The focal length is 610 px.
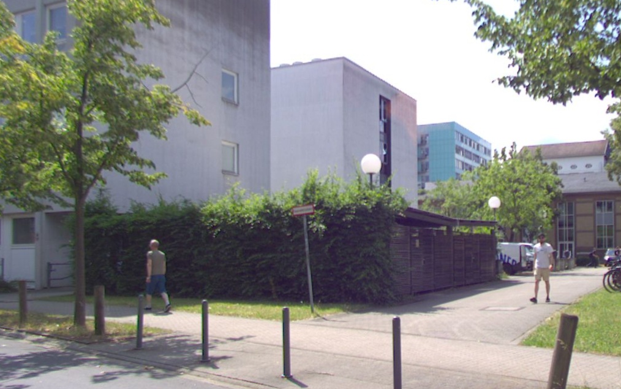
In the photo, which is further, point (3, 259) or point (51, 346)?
point (3, 259)

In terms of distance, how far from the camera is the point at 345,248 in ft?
52.7

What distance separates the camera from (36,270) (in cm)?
2540

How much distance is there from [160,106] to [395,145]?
41726 mm

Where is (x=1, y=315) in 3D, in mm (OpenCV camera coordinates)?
(-7058, 2762, 15256)

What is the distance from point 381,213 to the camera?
1590 centimetres

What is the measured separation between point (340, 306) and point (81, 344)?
659 centimetres

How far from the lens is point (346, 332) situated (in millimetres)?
10713

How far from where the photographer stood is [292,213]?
663 inches

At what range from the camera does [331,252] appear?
53.4 ft

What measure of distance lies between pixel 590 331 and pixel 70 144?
10.9 metres

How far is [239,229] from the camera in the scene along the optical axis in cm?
1804

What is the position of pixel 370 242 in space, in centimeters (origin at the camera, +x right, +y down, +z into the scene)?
(157, 122, 1577)

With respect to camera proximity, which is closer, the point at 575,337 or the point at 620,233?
the point at 575,337

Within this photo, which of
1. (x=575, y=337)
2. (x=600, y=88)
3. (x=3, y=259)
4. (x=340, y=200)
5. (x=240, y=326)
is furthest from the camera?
(x=3, y=259)

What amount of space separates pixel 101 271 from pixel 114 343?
11065mm

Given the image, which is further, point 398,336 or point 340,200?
point 340,200

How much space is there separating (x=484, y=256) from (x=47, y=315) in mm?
17908

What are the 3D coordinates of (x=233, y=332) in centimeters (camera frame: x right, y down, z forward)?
(-134, 241, 1113)

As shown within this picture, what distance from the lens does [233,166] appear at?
107 ft

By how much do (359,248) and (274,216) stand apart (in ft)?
9.22

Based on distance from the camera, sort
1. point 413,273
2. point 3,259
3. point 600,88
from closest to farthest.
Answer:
point 600,88
point 413,273
point 3,259

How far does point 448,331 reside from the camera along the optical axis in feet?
33.3
